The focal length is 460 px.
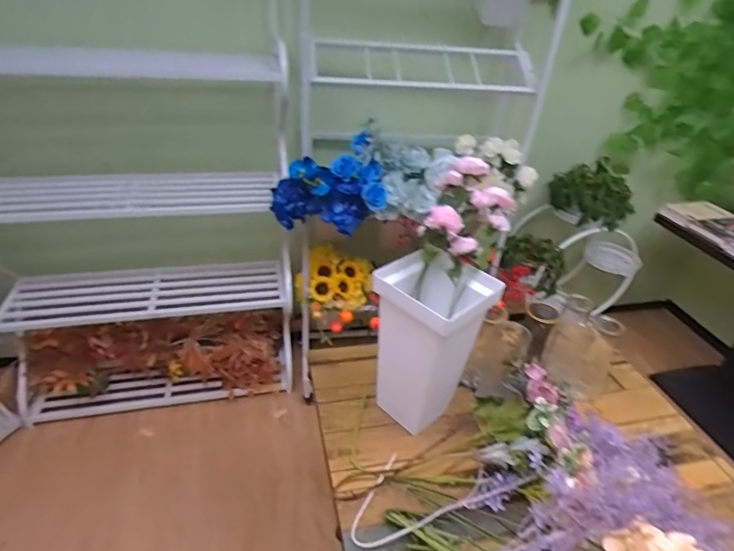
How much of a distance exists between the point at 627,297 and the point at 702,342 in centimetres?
41.1

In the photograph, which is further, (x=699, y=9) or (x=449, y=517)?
(x=699, y=9)

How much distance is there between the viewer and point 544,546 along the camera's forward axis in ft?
2.187

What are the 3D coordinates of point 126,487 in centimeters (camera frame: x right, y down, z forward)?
(-71.5, 63.1, 138.1)

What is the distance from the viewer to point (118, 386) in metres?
1.826

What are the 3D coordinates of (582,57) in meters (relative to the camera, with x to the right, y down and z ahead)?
(0.737, -0.746, 1.585)

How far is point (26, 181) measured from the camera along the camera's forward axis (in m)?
1.454

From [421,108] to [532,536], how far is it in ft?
3.844

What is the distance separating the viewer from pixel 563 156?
69.29 inches

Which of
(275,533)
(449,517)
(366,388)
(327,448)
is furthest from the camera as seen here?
(275,533)

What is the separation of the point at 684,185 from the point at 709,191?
9.3 cm

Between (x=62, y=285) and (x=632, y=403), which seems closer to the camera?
(x=632, y=403)

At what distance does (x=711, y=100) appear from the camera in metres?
1.728

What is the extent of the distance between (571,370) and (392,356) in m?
0.414

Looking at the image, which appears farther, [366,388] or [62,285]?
[62,285]

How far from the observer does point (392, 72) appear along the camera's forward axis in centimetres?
137.4

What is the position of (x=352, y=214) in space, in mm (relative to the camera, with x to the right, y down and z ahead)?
(-44, -181, 1375)

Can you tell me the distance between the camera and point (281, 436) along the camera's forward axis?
1651 millimetres

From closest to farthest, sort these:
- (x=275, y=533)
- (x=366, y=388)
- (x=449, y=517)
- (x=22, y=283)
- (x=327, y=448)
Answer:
(x=449, y=517)
(x=327, y=448)
(x=366, y=388)
(x=275, y=533)
(x=22, y=283)

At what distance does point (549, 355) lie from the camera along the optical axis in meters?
0.991

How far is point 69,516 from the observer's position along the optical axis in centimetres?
133.8

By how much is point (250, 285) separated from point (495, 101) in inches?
42.94

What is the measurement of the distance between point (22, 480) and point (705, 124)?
2.803 meters
